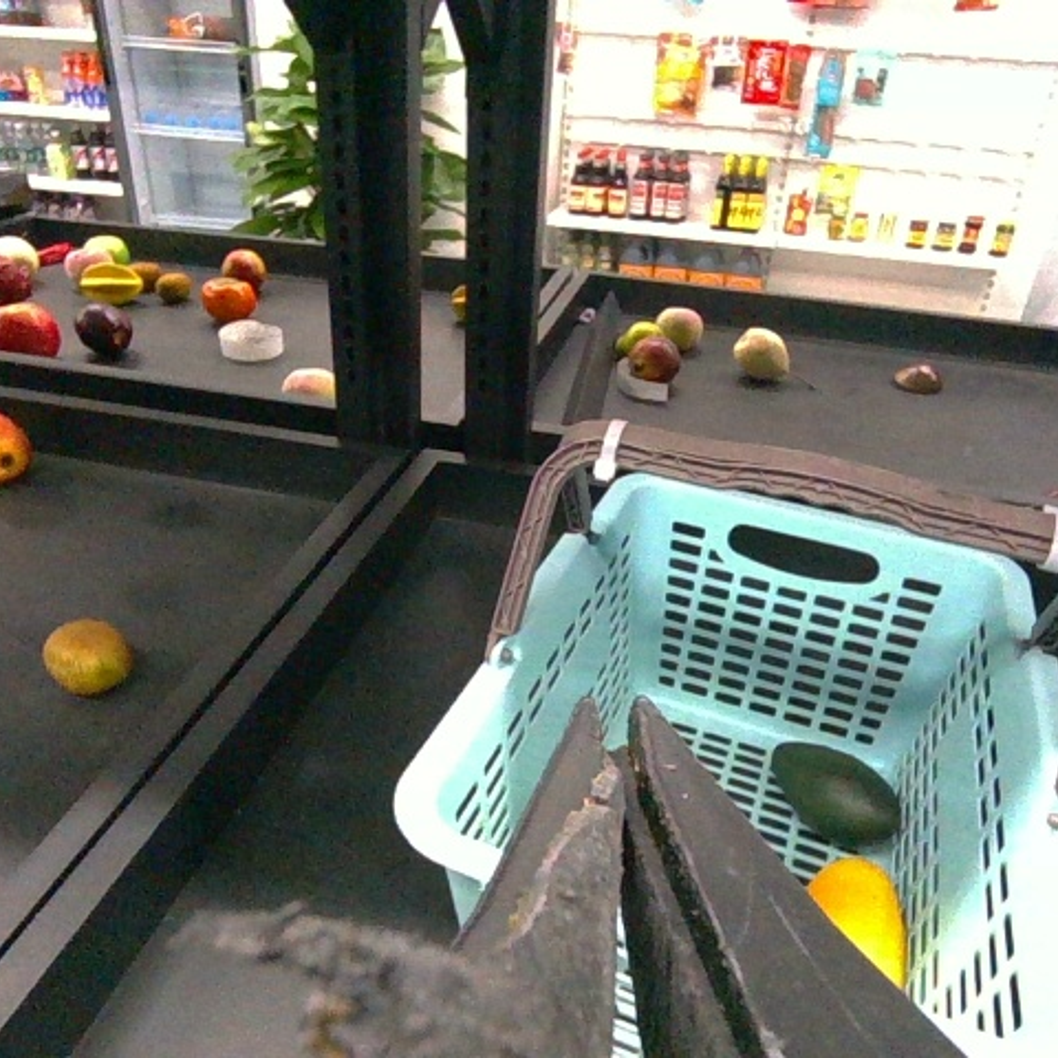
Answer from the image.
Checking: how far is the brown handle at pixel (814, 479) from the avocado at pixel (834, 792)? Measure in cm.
Close to 26.4 centimeters.
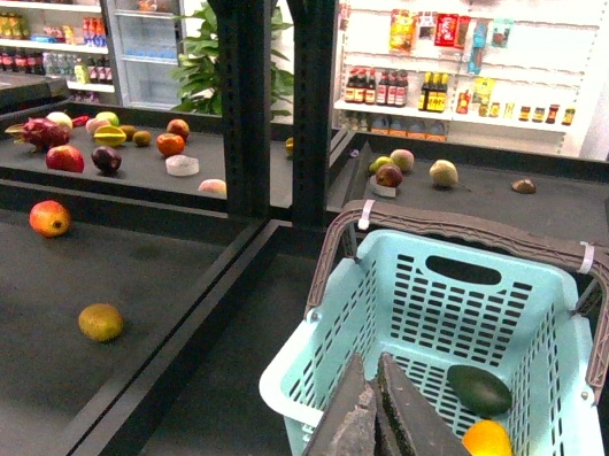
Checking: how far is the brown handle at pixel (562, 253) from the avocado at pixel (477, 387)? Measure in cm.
Close to 25.4 centimeters.
